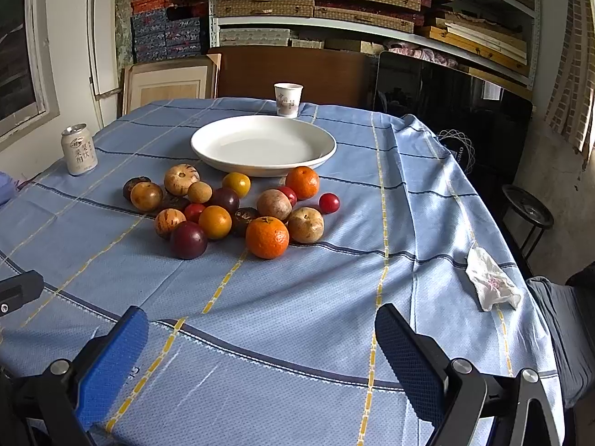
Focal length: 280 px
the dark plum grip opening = 41 mm
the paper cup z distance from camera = 656 mm
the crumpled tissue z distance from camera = 249 mm
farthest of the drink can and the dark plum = the drink can
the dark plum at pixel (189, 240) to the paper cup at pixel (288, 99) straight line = 520 mm
